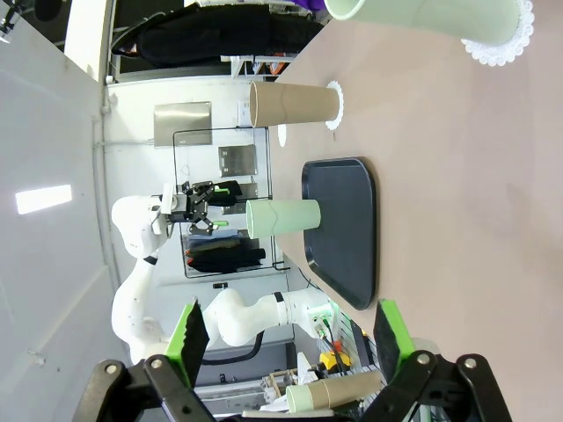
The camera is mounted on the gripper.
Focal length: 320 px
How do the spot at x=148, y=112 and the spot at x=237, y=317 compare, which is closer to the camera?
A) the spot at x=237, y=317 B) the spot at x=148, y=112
A
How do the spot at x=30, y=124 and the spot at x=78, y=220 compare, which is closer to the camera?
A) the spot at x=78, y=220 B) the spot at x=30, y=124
B
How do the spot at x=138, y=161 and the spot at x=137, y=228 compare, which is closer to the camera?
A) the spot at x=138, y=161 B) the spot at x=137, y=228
B
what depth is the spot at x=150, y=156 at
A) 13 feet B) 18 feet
A
